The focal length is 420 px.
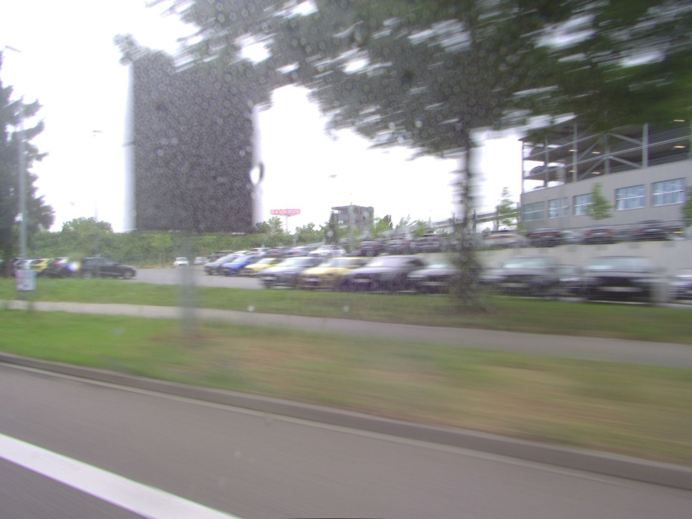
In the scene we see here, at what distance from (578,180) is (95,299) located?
71626 millimetres

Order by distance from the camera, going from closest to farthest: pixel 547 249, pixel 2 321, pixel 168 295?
1. pixel 2 321
2. pixel 168 295
3. pixel 547 249

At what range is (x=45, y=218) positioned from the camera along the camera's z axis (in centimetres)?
2674

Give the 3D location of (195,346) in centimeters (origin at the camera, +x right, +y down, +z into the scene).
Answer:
(-258, 142, 714)

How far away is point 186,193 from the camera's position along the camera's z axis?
286 inches

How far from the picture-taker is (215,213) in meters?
7.63

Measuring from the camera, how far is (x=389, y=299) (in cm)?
1223

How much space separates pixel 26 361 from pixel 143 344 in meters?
1.83

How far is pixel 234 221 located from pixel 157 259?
65.3m

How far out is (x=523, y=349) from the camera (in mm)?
6961

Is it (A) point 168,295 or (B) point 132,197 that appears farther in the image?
(A) point 168,295

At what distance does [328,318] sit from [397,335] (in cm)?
269

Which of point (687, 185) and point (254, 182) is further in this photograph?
point (687, 185)

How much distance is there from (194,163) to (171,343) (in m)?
3.04

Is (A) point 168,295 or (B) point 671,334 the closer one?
(B) point 671,334

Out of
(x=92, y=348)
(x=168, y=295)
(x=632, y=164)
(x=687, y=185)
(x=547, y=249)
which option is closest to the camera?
(x=92, y=348)

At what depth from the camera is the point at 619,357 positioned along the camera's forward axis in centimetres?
632

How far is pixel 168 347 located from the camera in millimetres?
6871

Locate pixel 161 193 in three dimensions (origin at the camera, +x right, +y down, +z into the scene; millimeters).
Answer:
(-3086, -1058, 7011)

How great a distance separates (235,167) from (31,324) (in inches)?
251

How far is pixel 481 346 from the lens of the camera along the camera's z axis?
7.12 m

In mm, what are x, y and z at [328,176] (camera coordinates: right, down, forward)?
(-647, -2856, 15223)

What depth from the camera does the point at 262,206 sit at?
8257 millimetres
